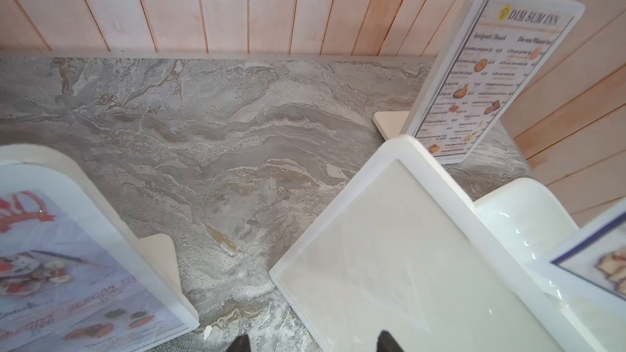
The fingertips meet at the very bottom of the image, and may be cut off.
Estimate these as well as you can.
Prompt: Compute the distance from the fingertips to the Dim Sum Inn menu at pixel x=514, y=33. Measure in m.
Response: 0.355 m.

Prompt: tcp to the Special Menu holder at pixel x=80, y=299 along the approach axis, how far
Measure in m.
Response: 0.037 m.

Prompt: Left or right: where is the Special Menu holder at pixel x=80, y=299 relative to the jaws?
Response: Left.

